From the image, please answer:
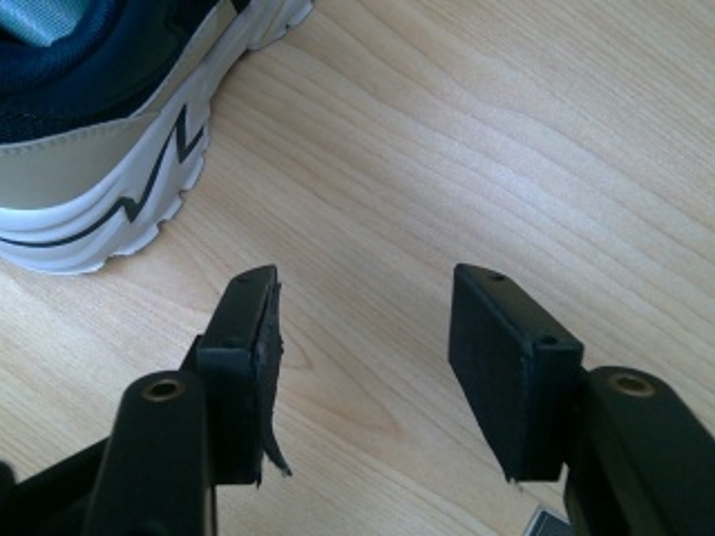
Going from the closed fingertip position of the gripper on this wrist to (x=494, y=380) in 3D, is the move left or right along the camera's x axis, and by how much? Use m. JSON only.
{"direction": "right", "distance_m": 0.023}

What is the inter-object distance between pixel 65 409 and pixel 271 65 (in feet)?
0.50

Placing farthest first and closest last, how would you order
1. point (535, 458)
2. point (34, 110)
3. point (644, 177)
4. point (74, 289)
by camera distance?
point (644, 177) > point (74, 289) > point (34, 110) > point (535, 458)

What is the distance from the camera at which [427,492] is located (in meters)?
0.18

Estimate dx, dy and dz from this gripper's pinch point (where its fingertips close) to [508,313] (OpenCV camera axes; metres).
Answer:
(0.024, -0.001, -0.029)

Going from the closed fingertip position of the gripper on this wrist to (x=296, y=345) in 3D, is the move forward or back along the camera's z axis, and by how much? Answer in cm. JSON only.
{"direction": "forward", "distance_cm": 6.7}

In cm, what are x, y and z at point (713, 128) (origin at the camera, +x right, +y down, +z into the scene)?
(13.9, -5.5, 19.9)

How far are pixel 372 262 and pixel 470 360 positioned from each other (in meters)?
0.09

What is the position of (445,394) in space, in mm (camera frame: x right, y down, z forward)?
(33, 47, 184)

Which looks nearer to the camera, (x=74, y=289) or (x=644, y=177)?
(x=74, y=289)

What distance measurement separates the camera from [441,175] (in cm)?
18.9

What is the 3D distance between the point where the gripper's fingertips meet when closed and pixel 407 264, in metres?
0.07

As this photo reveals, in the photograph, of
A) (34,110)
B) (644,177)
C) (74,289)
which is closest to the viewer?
(34,110)

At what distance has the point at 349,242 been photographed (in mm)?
184

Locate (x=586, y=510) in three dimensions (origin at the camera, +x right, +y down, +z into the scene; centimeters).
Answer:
(3.3, 3.5, 7.1)

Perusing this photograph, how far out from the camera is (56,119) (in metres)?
0.11

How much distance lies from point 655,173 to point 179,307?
7.49 inches

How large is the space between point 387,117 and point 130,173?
0.10 meters

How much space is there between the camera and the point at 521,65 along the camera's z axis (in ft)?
0.64

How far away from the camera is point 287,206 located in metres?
0.18

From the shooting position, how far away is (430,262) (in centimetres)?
18.6

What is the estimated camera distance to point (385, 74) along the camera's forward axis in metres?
0.19

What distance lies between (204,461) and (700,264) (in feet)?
0.68

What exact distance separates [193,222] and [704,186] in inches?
7.80

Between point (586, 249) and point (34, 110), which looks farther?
point (586, 249)

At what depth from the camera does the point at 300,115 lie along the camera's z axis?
0.18 meters
